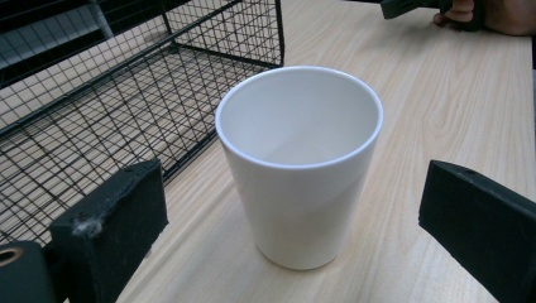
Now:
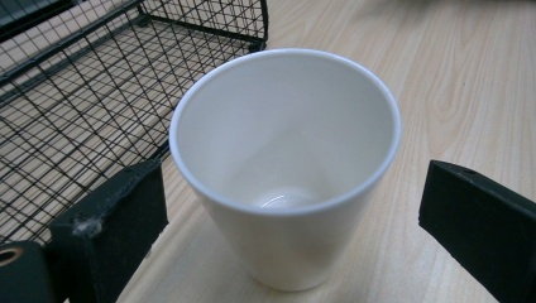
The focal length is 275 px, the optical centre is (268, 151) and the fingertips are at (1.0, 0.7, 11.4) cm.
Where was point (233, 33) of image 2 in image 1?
[253, 60]
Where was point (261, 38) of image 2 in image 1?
[277, 64]
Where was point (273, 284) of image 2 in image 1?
[285, 260]
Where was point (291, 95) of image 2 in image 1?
[303, 103]
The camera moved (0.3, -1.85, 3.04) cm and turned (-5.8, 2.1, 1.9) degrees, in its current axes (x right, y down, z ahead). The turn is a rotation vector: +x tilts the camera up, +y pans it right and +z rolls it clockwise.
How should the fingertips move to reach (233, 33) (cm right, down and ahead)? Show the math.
In image 1: (253, 60)
Lens distortion: small
Corrected for the turn = (253, 60) rotated by (5.8, -2.1, -1.9) degrees = (238, 28)
Disparity in x = 238 - 233 = 5 px, too small to triangulate
Estimated depth ≈ 31.3 cm
Right of the camera = (x - centre x) × depth / focal length = (233 - 268) × 31.3 / 275 = -4.0 cm
Down from the camera = (y - centre y) × depth / focal length = (33 - 151) × 31.3 / 275 = -13.4 cm
From the fingertips = (right, down, depth) - fingertips = (-4.0, -13.4, 31.3) - (1.0, 0.7, 11.4) = (-5.0, -14.1, 19.9) cm
Is that point where the fingertips would close? no
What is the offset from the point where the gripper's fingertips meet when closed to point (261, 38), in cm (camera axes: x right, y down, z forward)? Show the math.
In image 1: (277, 64)
Lens distortion: small
Corrected for the turn = (277, 64) rotated by (5.8, -2.1, -1.9) degrees = (264, 32)
Disparity in y = 32 - 38 = -6 px, too small to triangulate
Estimated depth ≈ 29.6 cm
Right of the camera = (x - centre x) × depth / focal length = (261 - 268) × 29.6 / 275 = -0.8 cm
Down from the camera = (y - centre y) × depth / focal length = (38 - 151) × 29.6 / 275 = -12.2 cm
From the fingertips = (right, down, depth) - fingertips = (-0.8, -12.2, 29.6) - (1.0, 0.7, 11.4) = (-1.8, -12.9, 18.2) cm
Is that point where the fingertips would close? no
